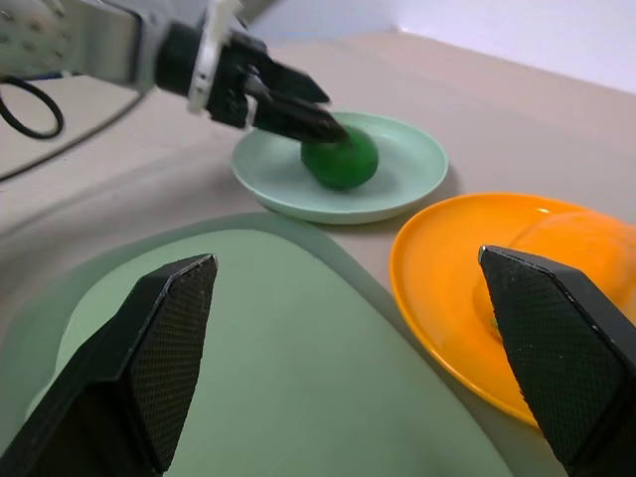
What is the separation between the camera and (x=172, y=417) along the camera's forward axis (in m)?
0.071

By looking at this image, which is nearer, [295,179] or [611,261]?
[611,261]

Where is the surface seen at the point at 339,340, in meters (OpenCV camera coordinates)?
(0.015, 0.059, 0.226)

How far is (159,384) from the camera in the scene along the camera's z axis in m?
0.067

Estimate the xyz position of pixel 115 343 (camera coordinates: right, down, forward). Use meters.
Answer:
(-0.031, 0.017, 0.061)

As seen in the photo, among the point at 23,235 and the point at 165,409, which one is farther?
the point at 23,235

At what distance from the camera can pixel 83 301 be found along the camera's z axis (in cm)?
24.3

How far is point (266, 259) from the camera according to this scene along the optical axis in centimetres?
27.9

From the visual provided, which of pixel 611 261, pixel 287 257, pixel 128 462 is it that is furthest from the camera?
pixel 287 257

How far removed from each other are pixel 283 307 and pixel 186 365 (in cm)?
16.8

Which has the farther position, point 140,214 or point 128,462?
point 140,214

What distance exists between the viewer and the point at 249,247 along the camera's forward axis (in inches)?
11.32

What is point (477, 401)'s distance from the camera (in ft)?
0.632

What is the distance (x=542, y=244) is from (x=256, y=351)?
0.553ft

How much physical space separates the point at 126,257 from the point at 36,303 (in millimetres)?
60

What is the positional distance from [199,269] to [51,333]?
0.640 ft

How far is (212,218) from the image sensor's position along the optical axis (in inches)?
12.38

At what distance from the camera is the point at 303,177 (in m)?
0.360

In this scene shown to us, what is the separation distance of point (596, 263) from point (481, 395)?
91mm

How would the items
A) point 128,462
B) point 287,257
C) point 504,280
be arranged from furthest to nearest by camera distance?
point 287,257 > point 504,280 > point 128,462

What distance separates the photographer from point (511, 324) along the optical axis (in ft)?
0.288

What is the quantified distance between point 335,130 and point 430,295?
14.4cm

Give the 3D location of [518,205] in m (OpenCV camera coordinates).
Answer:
(0.154, -0.024, 0.293)
